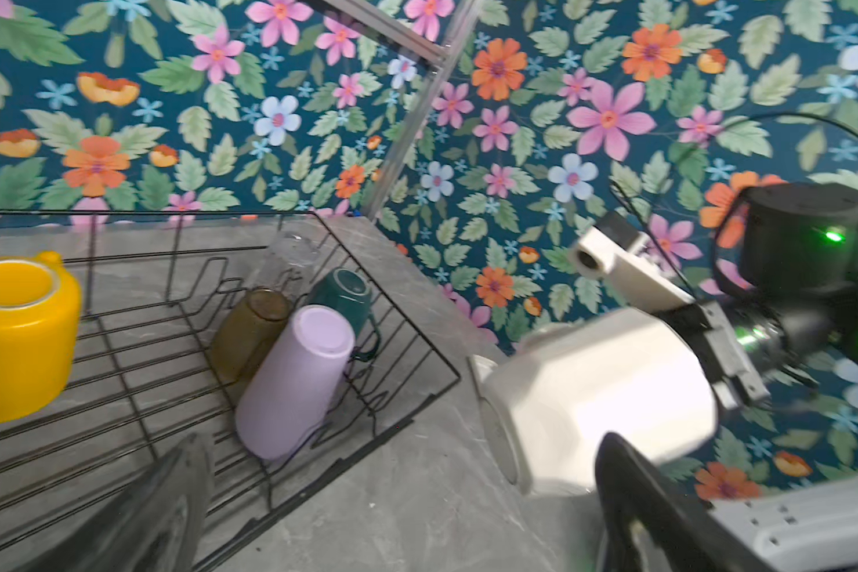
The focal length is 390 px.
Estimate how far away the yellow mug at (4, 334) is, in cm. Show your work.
Physical size ≈ 12.1 cm
Edges: (2, 257), (8, 421)
Apparent size = √((8 − 2)² + (421 − 257)²) = 164 px
Distance = focal length × physical size / apparent size = 390 × 12.1 / 164 = 28.8 cm
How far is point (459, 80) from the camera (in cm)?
89.2
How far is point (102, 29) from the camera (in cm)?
44.6
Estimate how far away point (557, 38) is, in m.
0.767
